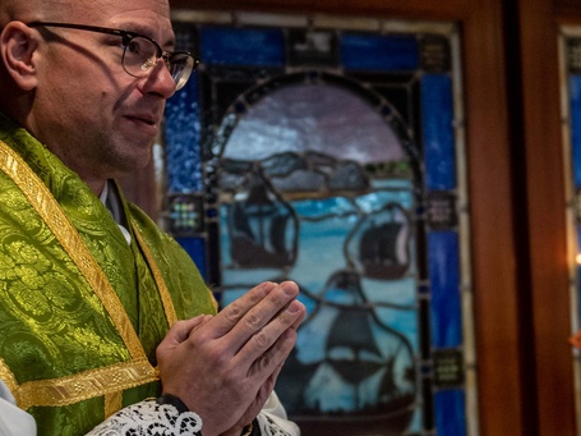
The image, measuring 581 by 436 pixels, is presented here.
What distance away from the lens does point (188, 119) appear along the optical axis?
3814 mm

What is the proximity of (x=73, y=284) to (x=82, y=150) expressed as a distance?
0.73ft

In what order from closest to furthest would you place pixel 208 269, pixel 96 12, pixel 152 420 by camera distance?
pixel 152 420 → pixel 96 12 → pixel 208 269

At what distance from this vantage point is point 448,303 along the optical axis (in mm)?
4122

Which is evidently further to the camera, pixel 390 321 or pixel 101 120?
pixel 390 321

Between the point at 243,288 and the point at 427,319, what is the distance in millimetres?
652

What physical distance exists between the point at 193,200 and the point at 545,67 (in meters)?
1.35

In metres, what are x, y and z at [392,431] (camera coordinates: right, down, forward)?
(0.33, 0.68, 4.01)

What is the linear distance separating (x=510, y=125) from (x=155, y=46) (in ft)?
8.54

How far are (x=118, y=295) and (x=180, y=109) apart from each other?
1.99 metres

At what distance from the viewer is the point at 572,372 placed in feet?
14.0

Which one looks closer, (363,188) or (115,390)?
(115,390)

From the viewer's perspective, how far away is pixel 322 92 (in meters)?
4.00

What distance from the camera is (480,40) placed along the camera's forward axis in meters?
4.23

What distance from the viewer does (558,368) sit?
4.23 m

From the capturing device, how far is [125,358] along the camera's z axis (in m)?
1.79

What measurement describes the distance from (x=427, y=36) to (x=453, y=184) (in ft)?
1.62

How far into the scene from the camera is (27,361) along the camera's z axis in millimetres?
1661

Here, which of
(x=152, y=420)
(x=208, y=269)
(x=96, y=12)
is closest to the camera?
(x=152, y=420)

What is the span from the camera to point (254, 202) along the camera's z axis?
3.87m

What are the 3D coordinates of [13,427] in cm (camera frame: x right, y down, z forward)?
(-33, 25, 147)

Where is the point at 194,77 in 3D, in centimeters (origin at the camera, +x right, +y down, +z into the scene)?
(-29, -42, 382)

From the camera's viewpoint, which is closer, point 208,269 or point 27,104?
point 27,104
